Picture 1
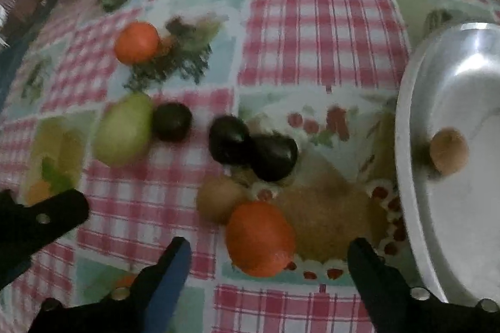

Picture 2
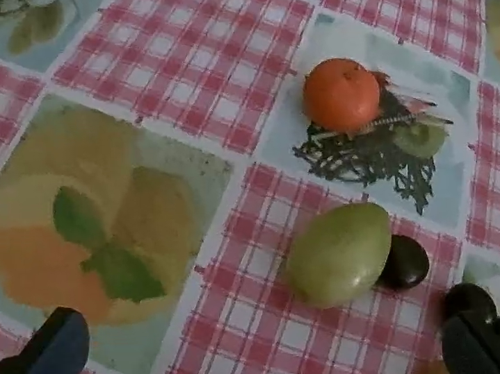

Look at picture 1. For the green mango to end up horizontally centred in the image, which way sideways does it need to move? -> Right
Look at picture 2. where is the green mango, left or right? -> Right
